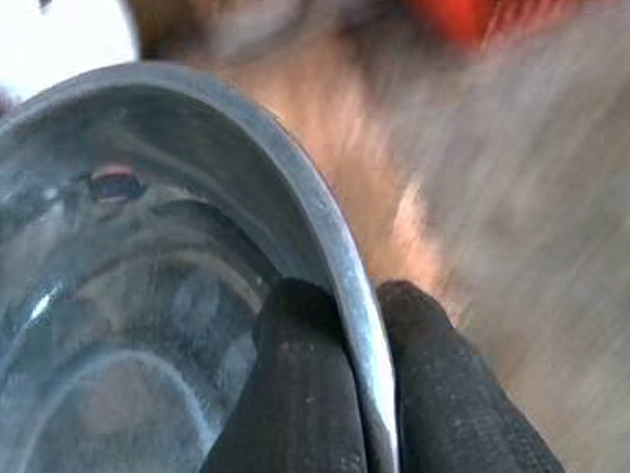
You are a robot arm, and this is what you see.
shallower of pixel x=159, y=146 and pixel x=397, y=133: pixel x=159, y=146
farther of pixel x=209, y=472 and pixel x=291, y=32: pixel x=291, y=32
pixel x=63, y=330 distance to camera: 6.6 inches
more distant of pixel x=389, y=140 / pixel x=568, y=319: pixel x=389, y=140
